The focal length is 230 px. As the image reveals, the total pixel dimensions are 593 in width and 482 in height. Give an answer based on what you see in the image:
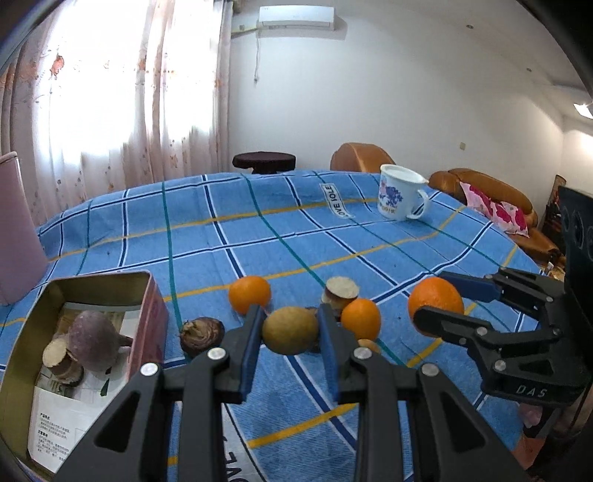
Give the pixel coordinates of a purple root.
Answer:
(92, 336)

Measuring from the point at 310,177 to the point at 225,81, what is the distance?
219.2 centimetres

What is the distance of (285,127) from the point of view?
2.203 metres

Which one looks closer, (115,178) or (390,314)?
(390,314)

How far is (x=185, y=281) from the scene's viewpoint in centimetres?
23.3

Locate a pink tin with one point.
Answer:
(148, 315)

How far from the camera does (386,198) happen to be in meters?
0.416

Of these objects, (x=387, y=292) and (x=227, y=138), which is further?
(x=227, y=138)

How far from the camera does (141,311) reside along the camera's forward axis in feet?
0.439

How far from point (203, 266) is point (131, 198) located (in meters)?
0.211

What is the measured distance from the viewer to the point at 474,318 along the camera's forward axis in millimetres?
96

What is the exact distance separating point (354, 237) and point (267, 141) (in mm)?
2324

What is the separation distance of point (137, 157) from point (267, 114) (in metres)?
1.603

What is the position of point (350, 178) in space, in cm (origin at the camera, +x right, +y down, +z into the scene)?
(13.5, -16.6, 47.2)

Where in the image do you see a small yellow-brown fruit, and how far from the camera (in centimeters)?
(290, 330), 10.2 centimeters

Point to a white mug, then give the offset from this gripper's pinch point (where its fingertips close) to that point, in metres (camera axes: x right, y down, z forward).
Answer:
[398,192], offset (0.210, -0.152, 0.258)

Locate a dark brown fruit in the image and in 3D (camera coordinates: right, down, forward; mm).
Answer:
[201, 331], at (-67, 59, 157)

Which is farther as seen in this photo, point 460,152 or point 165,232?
point 460,152

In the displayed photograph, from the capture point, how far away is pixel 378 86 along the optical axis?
183.1 cm

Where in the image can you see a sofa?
[491, 192]

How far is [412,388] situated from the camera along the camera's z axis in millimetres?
60

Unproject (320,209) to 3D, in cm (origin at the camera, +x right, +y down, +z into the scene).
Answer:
(5.6, -8.2, 41.7)

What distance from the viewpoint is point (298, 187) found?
414 millimetres
